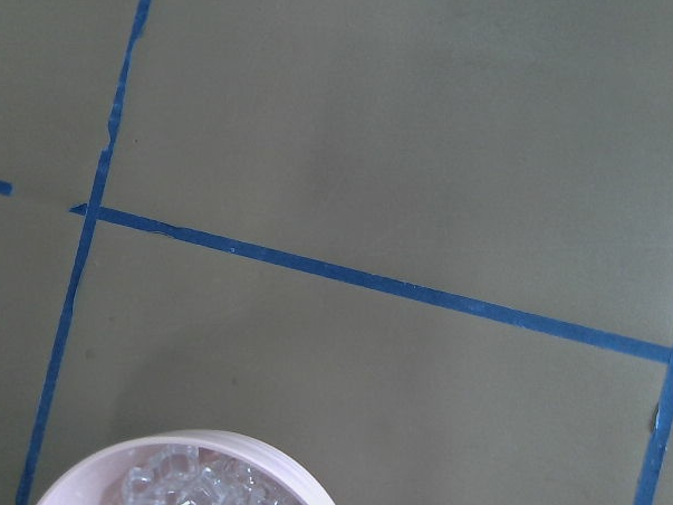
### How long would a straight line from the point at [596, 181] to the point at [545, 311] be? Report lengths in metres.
About 0.09 m.

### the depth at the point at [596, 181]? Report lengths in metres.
About 0.32 m.

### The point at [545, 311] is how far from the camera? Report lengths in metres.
About 0.33 m.

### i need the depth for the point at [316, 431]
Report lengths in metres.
About 0.35 m.

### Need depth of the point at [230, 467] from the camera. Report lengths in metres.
About 0.32 m.

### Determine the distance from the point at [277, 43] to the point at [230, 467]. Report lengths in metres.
About 0.28 m.

